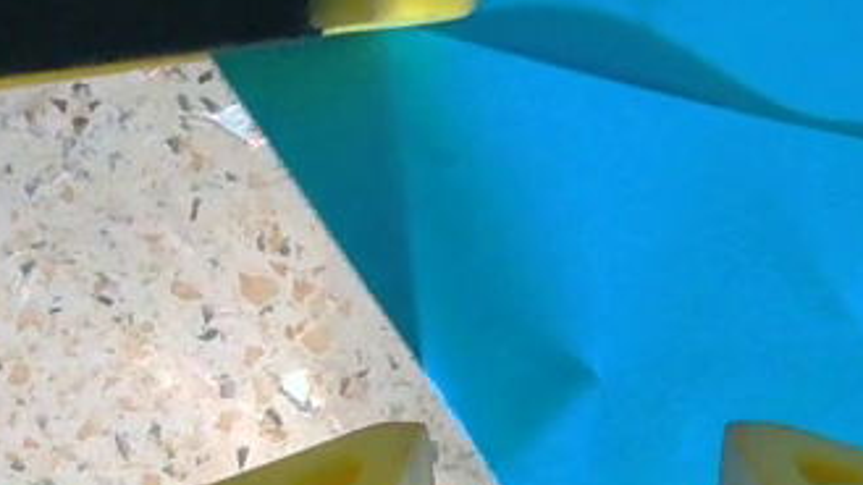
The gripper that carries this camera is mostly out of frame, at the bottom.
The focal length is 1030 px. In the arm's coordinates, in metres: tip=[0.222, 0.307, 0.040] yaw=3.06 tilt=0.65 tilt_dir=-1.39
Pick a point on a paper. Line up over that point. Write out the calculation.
Paper: pixel (764, 242)
Where the gripper would land: (621, 426)
Offset right in the image ≈ 0.017 m
Offset up in the image ≈ 0.020 m
Image right, in the arm's axes = (cos(yaw), sin(yaw)) = (cos(3.06), sin(3.06)) = (-0.997, 0.082)
Image up, in the arm's axes = (-sin(yaw), cos(yaw)) = (-0.082, -0.997)
Move = offset right · image right + offset up · image up = 0.017 · (-0.997, 0.082) + 0.020 · (-0.082, -0.997) = (-0.019, -0.019) m
Target = tip + move = (0.222, 0.307) + (-0.019, -0.019) = (0.203, 0.288) m
Distance to move = √((-0.019)² + (-0.019)²) = 0.027 m
Lined up to begin with (within 0.02 m)? 0.027 ≥ 0.02, so no
